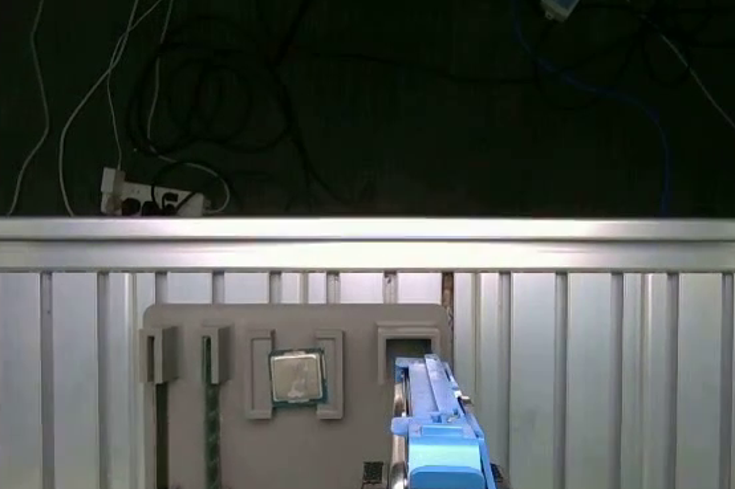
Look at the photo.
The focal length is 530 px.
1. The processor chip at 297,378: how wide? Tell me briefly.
About 3.5 centimeters, judging by the image.
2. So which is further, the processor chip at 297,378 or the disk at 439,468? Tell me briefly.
I think the processor chip.
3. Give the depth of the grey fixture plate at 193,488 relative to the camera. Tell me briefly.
35.5 centimeters, roughly.
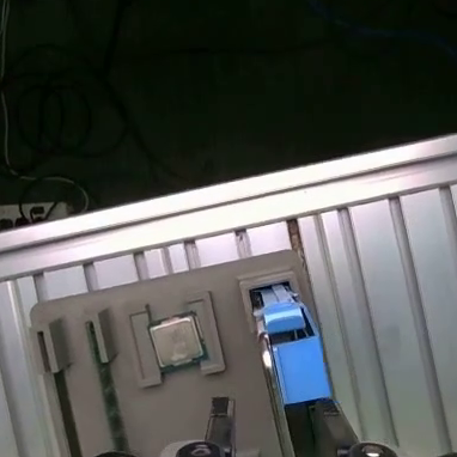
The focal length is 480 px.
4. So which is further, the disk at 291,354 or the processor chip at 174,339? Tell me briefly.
I think the processor chip.
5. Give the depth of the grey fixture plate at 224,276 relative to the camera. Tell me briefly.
35.3 centimeters, roughly.
